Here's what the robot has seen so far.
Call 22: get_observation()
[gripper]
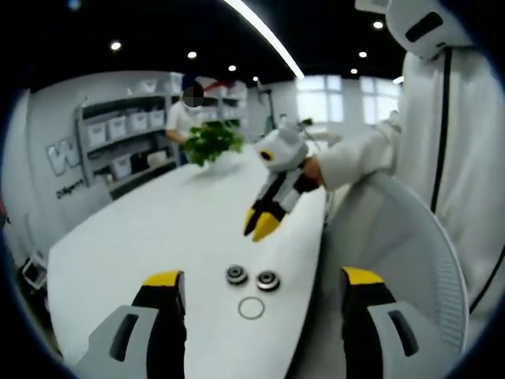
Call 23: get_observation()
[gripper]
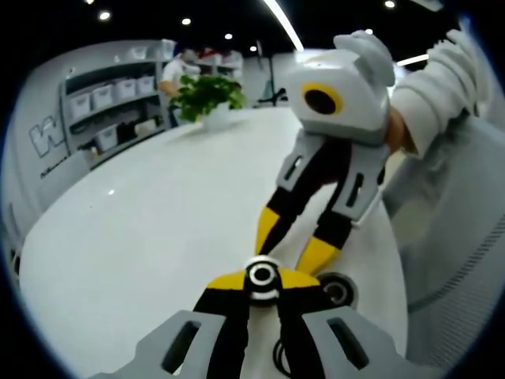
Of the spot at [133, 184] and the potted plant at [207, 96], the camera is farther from the potted plant at [207, 96].
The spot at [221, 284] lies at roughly 0.1 m from the camera.
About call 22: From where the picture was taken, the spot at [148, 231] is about 0.5 m away.
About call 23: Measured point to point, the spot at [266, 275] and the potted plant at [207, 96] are 0.7 m apart.
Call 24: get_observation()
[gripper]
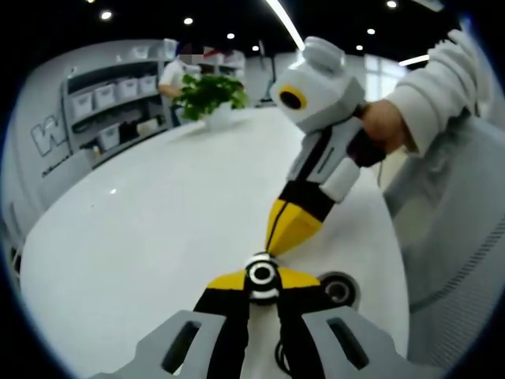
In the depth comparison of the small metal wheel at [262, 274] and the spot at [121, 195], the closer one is the small metal wheel at [262, 274].
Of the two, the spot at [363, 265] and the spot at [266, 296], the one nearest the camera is the spot at [266, 296].
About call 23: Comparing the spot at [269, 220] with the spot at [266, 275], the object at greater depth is the spot at [269, 220].
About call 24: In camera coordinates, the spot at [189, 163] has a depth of 0.4 m.
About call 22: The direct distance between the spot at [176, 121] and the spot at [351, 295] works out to 1.8 m.
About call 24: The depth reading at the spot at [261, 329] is 0.1 m.
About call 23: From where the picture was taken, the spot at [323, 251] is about 0.1 m away.
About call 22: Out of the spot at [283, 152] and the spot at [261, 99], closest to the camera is the spot at [283, 152].
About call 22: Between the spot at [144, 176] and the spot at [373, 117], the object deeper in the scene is the spot at [373, 117].
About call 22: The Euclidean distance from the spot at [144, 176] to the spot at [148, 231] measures 2.5 m.
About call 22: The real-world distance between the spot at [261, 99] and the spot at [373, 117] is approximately 3.8 m.
